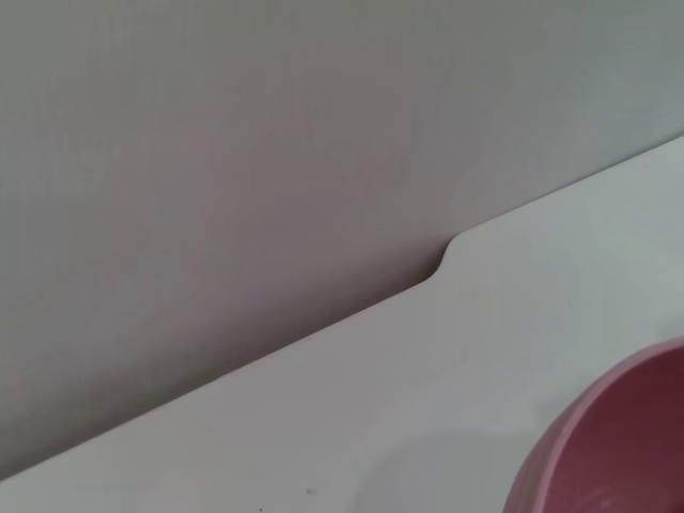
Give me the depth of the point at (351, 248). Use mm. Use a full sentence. The point at (351, 248) sits 393mm from the camera.
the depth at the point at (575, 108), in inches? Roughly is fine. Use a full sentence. From where the picture was taken, the point at (575, 108) is about 18in away.
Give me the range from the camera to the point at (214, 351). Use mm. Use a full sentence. The depth of the point at (214, 351) is 374mm.
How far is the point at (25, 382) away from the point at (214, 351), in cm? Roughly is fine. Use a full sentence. The Euclidean distance from the point at (25, 382) to the point at (214, 351) measures 10cm.
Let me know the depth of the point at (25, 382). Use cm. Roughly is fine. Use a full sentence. In camera coordinates, the point at (25, 382) has a depth of 30cm.
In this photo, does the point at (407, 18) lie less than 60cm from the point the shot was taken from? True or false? True
